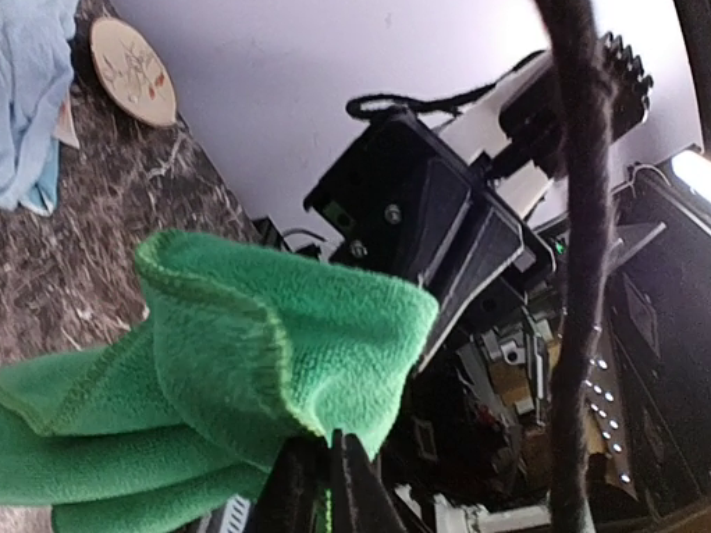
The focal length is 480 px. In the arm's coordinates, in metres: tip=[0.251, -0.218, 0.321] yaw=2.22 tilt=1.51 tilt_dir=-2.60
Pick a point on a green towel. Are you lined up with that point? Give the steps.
Green towel: at (149, 455)
Where the gripper would land, going straight down: (104, 496)
Gap right in the picture ~ -0.003 m
Gap up in the picture ~ 0.010 m
Picture right, in the arm's axes = (cos(yaw), sin(yaw)) = (cos(2.22), sin(2.22)) = (-0.605, 0.797)
Picture up, in the arm's axes = (-sin(yaw), cos(yaw)) = (-0.797, -0.605)
Move = gap right * picture right + gap up * picture up = -0.003 * (-0.605, 0.797) + 0.010 * (-0.797, -0.605) = (-0.006, -0.008) m
Goal = tip + move = (0.251, -0.218) + (-0.006, -0.008) = (0.245, -0.226) m
Distance to move = sqrt((-0.006)**2 + (-0.008)**2) = 0.010 m
Lined up (within 0.02 m)? 0.010 < 0.02, so yes
